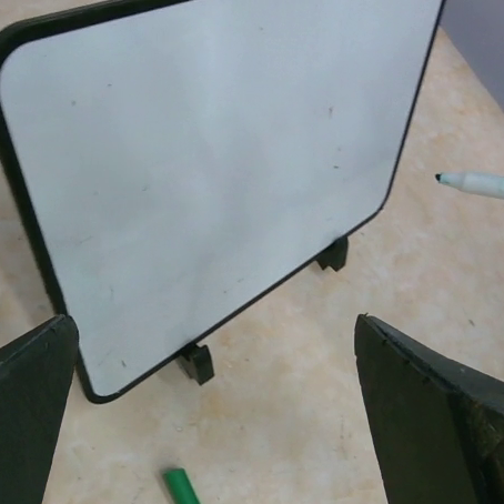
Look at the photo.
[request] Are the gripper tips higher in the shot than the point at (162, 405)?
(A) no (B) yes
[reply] B
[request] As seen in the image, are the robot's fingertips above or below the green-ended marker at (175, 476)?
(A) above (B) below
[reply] A
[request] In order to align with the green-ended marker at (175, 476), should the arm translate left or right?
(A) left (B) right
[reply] A
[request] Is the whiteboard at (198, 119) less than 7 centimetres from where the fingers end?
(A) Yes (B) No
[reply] B
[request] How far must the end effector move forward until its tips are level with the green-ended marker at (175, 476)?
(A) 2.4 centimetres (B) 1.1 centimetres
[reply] B
